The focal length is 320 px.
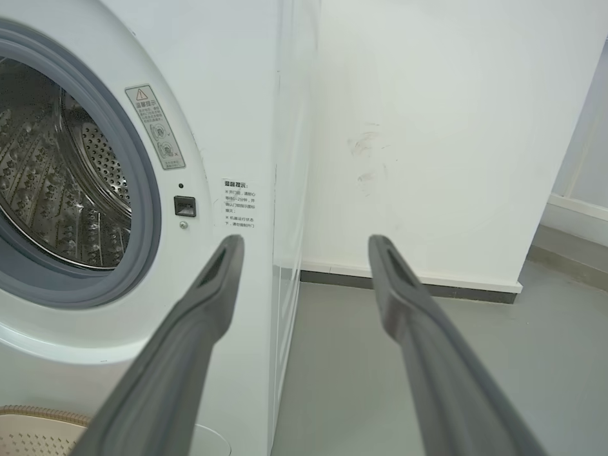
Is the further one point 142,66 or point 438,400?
point 142,66

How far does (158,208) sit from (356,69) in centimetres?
67.2

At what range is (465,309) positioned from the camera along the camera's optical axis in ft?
3.20

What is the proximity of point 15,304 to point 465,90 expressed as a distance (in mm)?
1004

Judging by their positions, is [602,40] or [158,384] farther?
[602,40]

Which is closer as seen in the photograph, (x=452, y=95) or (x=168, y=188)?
(x=168, y=188)

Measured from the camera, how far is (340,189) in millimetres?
939

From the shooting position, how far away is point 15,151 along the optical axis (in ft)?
1.94

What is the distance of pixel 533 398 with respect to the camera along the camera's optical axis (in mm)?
697

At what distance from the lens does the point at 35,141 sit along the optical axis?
63.4cm

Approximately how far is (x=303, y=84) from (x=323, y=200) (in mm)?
528

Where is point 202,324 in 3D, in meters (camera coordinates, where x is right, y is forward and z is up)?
(-0.025, 0.079, -0.024)

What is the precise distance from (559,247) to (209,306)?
1603mm

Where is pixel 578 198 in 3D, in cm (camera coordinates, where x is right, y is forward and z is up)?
(114.5, 130.6, 12.4)

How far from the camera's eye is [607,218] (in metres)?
1.24

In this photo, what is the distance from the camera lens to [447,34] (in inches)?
29.76

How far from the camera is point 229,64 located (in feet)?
0.85

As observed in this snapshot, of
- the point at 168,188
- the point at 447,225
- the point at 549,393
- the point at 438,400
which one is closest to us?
the point at 438,400

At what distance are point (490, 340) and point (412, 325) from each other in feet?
3.15

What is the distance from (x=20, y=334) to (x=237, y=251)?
0.55 m

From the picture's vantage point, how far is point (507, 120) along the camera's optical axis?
32.15 inches

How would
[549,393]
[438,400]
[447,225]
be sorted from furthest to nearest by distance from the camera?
[447,225], [549,393], [438,400]

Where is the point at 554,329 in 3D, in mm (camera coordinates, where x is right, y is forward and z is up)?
(728, 911, -294)
